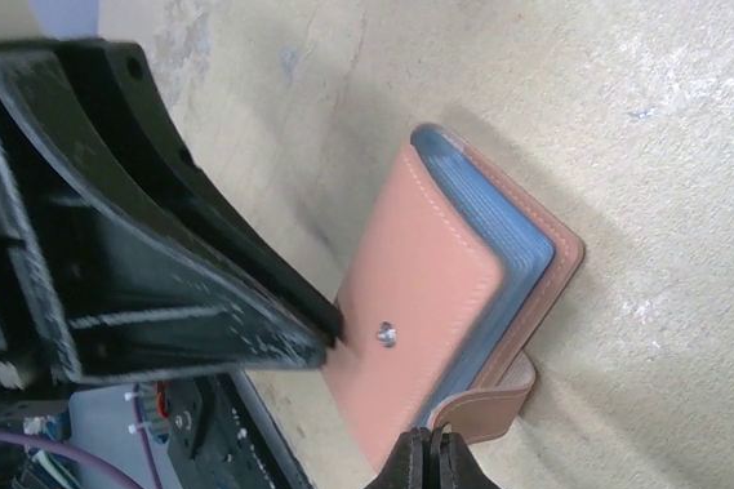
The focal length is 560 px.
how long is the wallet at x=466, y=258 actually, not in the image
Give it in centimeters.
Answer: Around 10.4 centimeters
